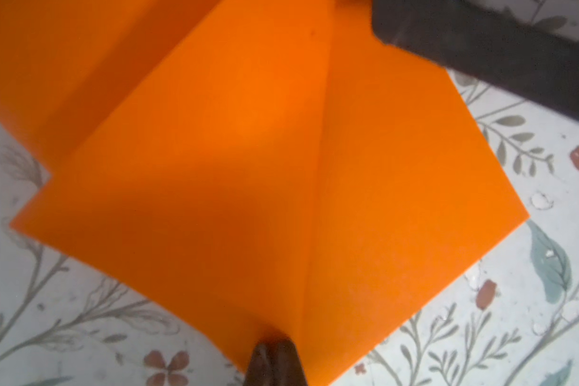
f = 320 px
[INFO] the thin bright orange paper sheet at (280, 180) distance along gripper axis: 1.6 cm
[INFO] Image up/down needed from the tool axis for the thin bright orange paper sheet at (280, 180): up
